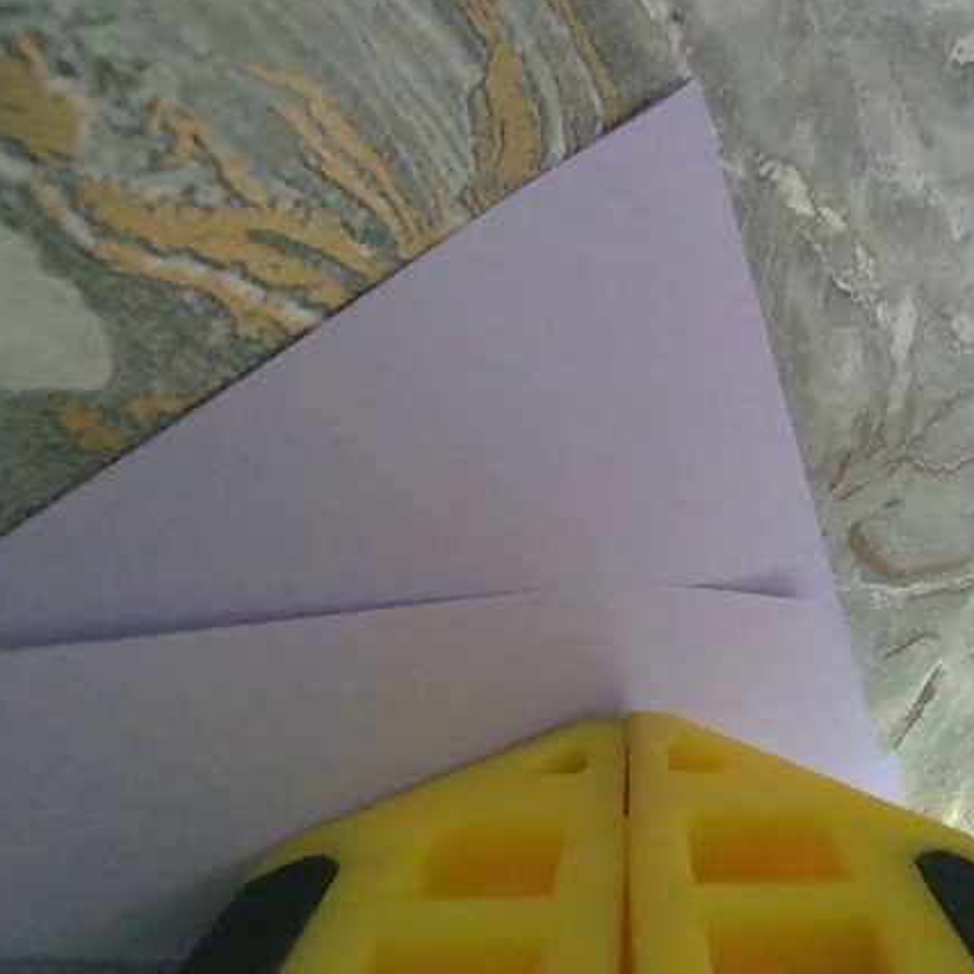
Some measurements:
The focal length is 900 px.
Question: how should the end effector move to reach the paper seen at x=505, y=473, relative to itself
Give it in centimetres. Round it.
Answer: 1 centimeter to the left; 4 centimeters up; 0 centimeters back

